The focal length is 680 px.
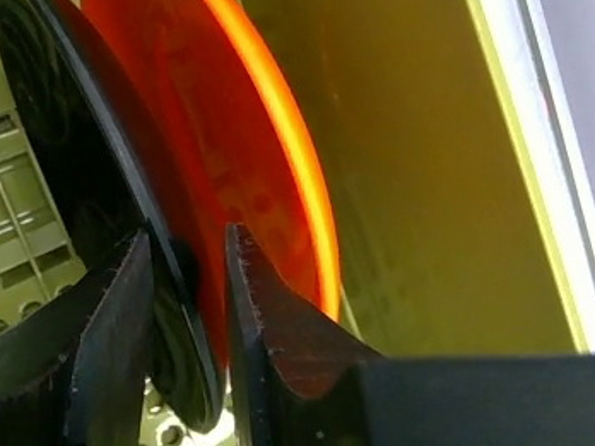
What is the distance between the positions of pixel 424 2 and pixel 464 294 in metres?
0.094

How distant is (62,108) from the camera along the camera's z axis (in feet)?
0.520

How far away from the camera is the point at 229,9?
14.8cm

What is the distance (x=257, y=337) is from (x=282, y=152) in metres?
0.066

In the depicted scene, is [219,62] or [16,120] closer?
[219,62]

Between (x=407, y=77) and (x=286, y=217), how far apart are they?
6.5 cm

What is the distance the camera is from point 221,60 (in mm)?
154

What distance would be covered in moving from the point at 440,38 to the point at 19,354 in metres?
0.137

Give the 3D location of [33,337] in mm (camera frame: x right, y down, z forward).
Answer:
(-34, 15, 85)

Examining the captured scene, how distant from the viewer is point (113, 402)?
108mm

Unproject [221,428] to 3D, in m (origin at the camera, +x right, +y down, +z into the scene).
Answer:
(-0.035, 0.092, 0.312)

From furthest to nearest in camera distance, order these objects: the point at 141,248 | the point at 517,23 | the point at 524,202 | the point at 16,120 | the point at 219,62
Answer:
the point at 517,23 > the point at 16,120 > the point at 524,202 > the point at 219,62 > the point at 141,248

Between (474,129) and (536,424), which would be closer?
(536,424)

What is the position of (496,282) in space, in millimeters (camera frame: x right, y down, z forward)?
(57, 17, 208)

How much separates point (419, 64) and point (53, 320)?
0.433 feet

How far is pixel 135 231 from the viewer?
13.5 centimetres

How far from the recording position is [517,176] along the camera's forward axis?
18.1cm

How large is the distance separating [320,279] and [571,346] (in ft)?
0.259

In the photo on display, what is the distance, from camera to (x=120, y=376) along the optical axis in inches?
4.48

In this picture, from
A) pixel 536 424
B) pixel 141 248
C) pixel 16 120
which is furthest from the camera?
pixel 16 120

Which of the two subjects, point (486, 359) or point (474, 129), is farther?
point (474, 129)

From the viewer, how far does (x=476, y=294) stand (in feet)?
0.715

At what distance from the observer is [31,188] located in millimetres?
266
